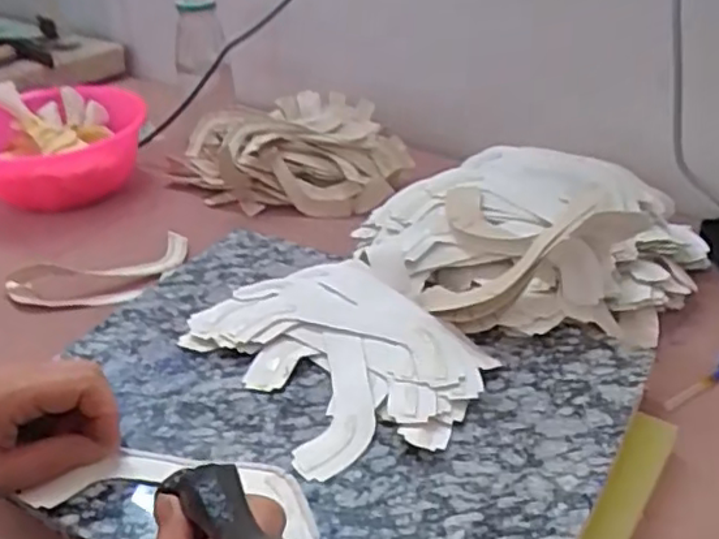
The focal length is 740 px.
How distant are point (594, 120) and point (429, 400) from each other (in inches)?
16.31

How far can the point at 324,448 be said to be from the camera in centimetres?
42.5

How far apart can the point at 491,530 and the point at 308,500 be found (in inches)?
3.87

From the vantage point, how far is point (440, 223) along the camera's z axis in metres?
0.586

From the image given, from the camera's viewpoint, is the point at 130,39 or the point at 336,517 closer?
the point at 336,517

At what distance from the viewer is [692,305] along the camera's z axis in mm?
593

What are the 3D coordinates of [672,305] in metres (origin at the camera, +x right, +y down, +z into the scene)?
(0.249, 0.029, 0.585)

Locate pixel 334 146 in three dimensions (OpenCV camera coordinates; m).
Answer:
(-0.026, -0.128, 0.772)

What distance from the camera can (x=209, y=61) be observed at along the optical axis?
887 mm

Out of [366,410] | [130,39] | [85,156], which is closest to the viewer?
[366,410]

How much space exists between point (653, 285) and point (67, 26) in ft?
3.483

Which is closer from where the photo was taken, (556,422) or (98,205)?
(556,422)

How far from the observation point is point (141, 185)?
2.622 feet

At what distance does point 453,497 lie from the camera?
0.398 m

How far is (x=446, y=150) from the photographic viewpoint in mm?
846

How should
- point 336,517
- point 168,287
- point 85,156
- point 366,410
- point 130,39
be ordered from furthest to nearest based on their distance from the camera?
1. point 130,39
2. point 85,156
3. point 168,287
4. point 366,410
5. point 336,517

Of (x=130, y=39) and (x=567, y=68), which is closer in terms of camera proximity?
(x=567, y=68)

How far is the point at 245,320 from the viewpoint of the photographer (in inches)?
20.20

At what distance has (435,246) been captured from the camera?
58.1cm

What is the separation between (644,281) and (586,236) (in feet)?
0.252

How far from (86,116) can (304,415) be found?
55.5 centimetres

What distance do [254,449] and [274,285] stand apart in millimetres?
155

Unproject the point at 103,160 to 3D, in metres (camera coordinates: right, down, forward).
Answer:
(-0.250, -0.106, 0.724)
